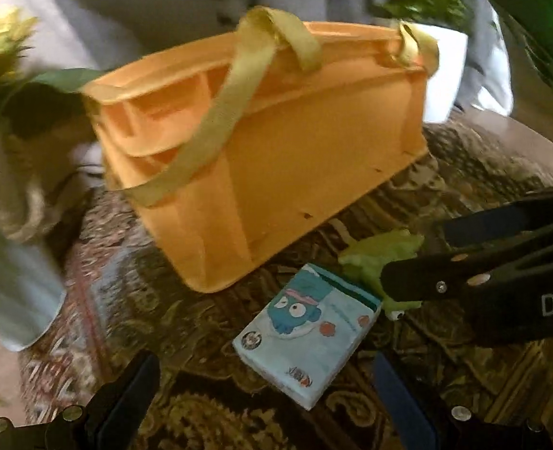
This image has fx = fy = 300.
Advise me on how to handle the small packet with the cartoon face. Grip it gently by its sides so that the soft-looking packet isn't crushed.
Give me the depth of the surface at <207, 218>. Answer in centimetres. Looks like 16.9 cm.
Could you estimate how far the tissue pack at <308, 331> is from the camera in centimetres? Around 14.1 cm.
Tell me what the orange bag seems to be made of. It seems to be made of a soft fabric, possibly felt or a non-woven material.
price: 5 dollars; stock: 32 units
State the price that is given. 5 dollars
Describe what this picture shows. A small light-blue packet with a cartoon face and a green object lie on a dark patterned surface in front of an orange bag with yellowish handles, with plant pots behind and black gripper parts at the edges.
the depth at the surface at <498, 126> in centimetres? That's 40.6 cm.
